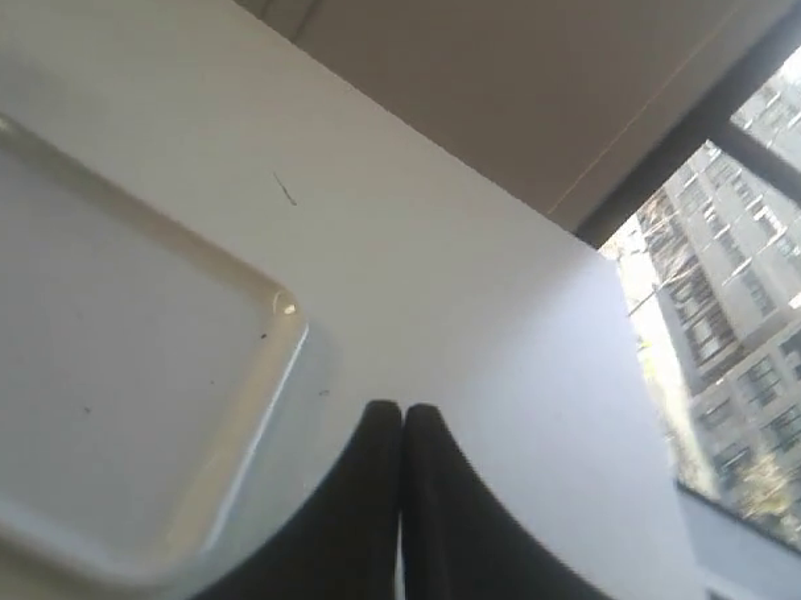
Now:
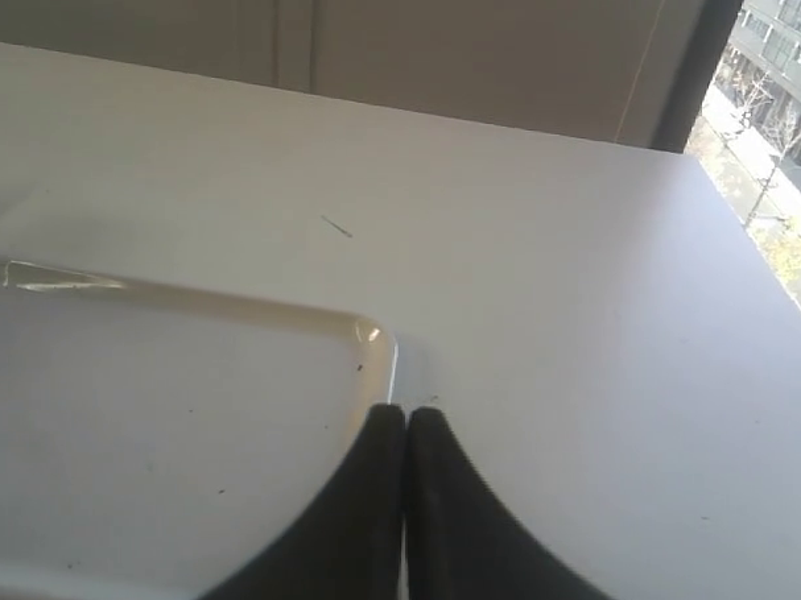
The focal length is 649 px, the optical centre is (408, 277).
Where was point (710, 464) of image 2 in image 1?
[546, 539]
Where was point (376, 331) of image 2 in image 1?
[292, 308]
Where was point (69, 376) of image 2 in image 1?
out of view
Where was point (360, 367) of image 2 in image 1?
[264, 336]
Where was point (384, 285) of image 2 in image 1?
[312, 266]
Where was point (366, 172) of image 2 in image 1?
[328, 149]
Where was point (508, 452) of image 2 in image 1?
hidden
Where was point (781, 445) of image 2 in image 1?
[608, 542]
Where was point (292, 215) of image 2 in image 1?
[244, 161]
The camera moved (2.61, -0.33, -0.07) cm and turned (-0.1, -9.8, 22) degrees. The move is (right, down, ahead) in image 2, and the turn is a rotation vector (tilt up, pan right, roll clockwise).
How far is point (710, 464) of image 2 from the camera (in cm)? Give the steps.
In image 1: (546, 539)
Lens distortion: small
Corrected for the turn = (546, 539) rotated by (0.1, 9.8, -22) degrees = (761, 458)
Disparity in x = 761 - 710 = 51 px
Pixels from centre = 761 - 408 = 353 px
Depth = (focal length × move right - pixels from centre × move ahead) / disparity = (649 × 2.61 - 353 × (-0.07)) / 51 = (1693.89 - (-24.71)) / 51 = 1718.6 / 51 = 33.7 cm
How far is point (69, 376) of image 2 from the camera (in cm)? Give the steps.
In image 1: out of view, so can't triangulate
Depth by eye ≈ 33.5 cm
